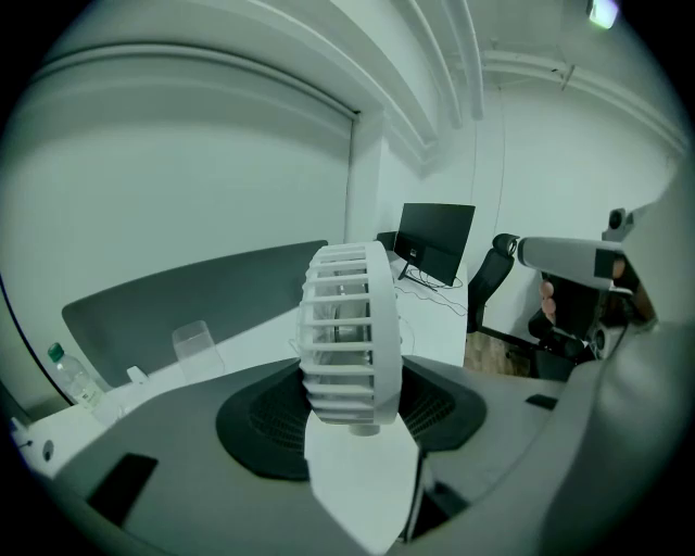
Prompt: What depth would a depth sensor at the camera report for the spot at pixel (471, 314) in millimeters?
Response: ~1111 mm

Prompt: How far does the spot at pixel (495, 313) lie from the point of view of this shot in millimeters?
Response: ~1440 mm

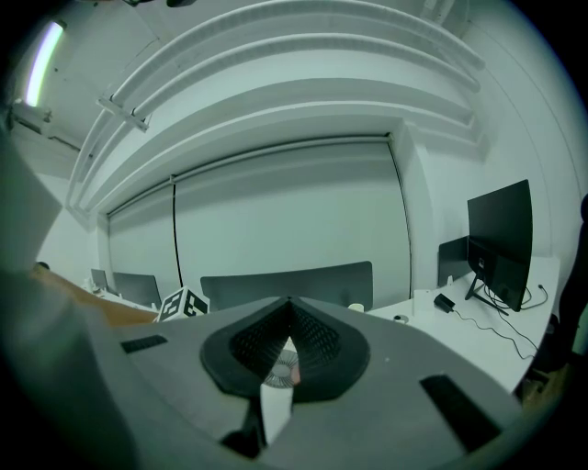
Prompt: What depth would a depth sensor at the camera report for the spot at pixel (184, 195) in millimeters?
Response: ~908 mm

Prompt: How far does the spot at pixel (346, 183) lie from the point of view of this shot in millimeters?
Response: ~806 mm

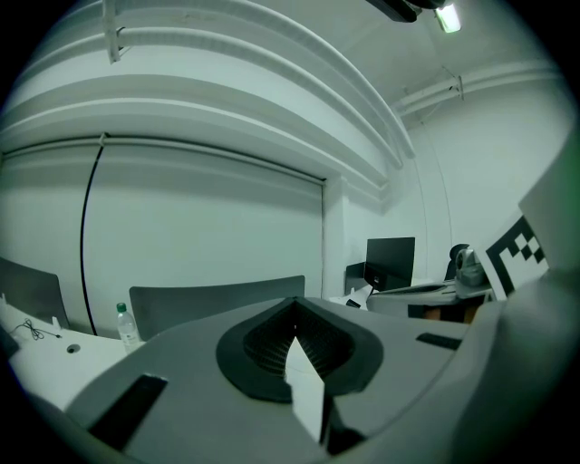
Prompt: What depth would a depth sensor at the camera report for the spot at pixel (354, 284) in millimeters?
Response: ~1031 mm

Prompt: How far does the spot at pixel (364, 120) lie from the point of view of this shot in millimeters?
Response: ~735 mm

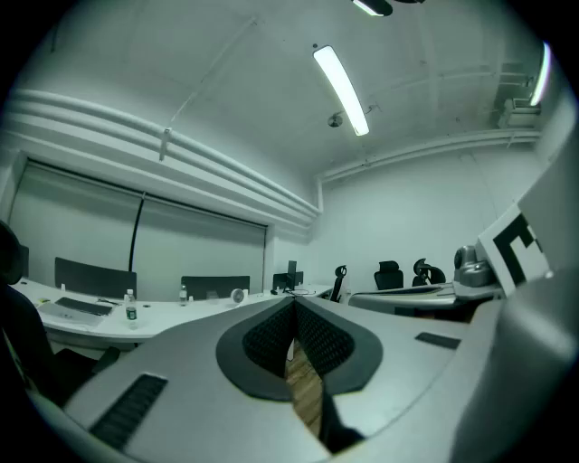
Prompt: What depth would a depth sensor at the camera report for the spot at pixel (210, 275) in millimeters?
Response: ~1473 mm

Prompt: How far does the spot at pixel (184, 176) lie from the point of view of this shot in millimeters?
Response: ~1154 mm

